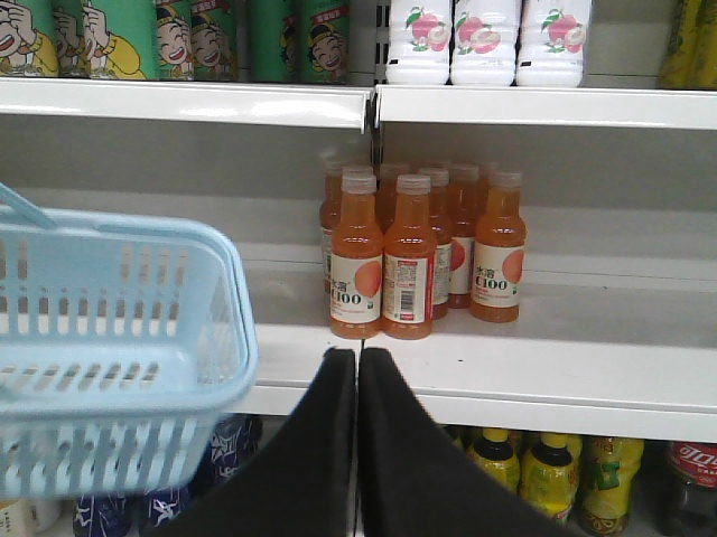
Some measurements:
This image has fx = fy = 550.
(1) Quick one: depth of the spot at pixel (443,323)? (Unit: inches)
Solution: 28.2 in
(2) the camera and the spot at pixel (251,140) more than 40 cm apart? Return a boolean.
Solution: true
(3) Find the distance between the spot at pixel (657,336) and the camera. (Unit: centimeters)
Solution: 69.8 cm
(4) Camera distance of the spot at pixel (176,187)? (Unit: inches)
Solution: 34.2 in
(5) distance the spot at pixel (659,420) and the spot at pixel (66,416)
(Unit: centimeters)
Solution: 52.4 cm
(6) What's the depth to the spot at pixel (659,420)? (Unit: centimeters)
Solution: 54.4 cm
